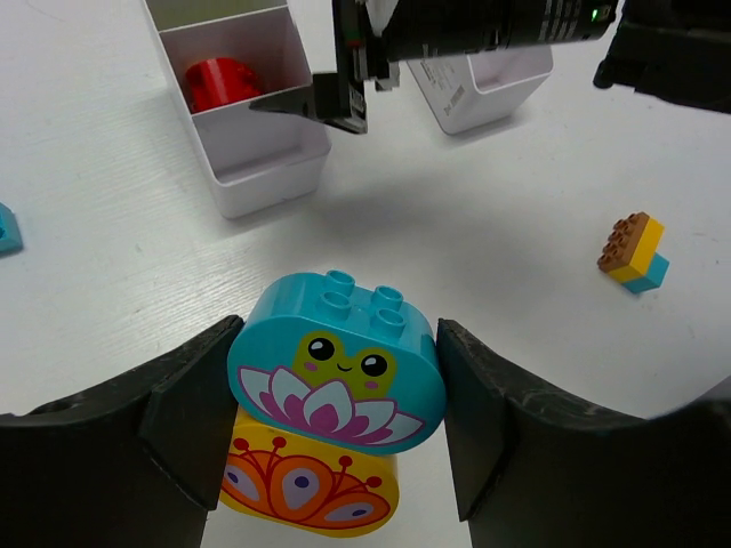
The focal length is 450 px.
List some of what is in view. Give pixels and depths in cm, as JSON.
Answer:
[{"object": "yellow-orange lego", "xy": [308, 485], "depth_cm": 13.9}]

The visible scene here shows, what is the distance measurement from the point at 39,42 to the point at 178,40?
0.185 meters

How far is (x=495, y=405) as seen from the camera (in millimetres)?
84

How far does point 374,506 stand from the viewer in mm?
141

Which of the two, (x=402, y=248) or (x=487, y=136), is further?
(x=487, y=136)

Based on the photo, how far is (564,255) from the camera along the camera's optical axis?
45.4 cm

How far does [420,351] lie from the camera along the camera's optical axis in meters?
0.121

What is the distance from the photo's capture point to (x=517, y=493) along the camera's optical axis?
73 mm

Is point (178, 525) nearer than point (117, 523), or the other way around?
point (117, 523)

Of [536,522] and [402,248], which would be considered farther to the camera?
[402,248]

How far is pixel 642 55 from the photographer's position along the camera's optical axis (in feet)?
0.616

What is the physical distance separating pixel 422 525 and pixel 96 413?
358 mm

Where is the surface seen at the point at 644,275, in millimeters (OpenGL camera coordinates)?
(281, 3, -433)

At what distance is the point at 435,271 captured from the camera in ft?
1.375

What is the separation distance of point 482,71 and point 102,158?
38.0cm

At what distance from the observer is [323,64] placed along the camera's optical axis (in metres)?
0.448

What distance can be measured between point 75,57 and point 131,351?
0.268 m

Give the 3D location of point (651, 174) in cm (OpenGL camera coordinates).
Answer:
(33.6, 11.9, -50.6)
